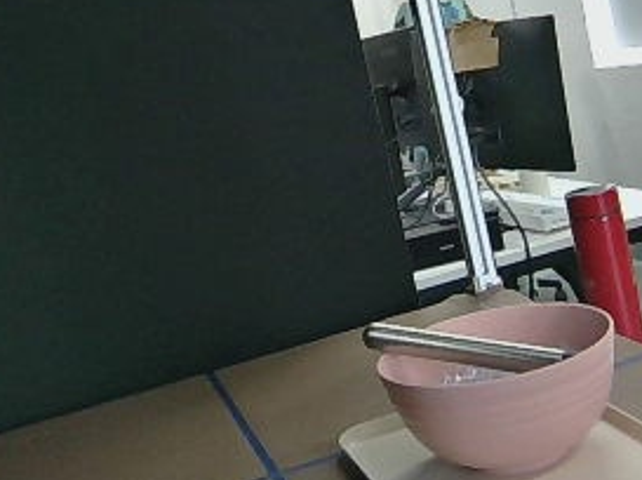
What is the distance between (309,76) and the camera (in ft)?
4.754

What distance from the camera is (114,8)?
4.491 ft

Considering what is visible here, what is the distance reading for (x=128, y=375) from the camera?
4.640 ft

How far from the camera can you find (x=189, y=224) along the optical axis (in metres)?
1.420

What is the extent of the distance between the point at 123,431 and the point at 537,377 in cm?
58.1

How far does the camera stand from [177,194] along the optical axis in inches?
55.62

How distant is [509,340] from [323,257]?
20.31 inches

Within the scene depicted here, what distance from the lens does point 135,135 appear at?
1391mm

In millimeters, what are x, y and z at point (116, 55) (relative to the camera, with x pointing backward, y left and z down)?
(-1375, 262, -236)

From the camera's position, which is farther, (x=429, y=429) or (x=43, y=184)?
(x=43, y=184)

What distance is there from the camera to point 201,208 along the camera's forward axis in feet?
4.669

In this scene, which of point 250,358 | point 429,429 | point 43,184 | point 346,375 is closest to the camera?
point 429,429

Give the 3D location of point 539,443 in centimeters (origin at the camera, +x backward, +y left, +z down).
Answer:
(-84.7, -16.7, 15.5)

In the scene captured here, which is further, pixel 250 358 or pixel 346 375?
pixel 250 358

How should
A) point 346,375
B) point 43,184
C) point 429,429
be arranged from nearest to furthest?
1. point 429,429
2. point 346,375
3. point 43,184

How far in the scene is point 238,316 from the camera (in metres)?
1.449

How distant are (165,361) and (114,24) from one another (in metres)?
0.439

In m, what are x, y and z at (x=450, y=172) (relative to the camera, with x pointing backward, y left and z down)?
(-1.419, -0.169, -0.088)

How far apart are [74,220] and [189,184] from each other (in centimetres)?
15.3

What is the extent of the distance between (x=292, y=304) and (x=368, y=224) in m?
0.150

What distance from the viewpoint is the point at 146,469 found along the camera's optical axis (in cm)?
110.3

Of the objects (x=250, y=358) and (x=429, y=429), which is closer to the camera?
(x=429, y=429)

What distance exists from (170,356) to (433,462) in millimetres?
565
